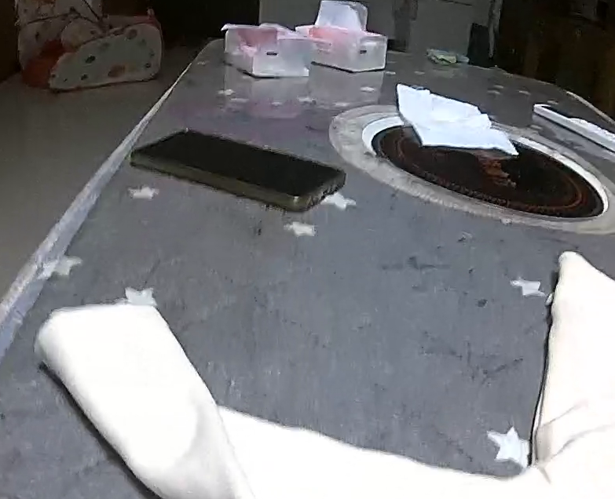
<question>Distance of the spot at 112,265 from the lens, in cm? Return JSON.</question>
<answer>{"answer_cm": 33.0}</answer>
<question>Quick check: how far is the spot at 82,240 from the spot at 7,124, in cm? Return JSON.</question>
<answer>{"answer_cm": 284.3}</answer>
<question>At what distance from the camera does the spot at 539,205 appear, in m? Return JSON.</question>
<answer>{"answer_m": 0.495}</answer>
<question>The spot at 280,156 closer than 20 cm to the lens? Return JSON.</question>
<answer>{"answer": false}</answer>
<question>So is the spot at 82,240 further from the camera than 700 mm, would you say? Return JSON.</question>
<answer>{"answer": false}</answer>
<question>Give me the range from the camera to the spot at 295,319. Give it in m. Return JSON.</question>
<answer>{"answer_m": 0.298}</answer>
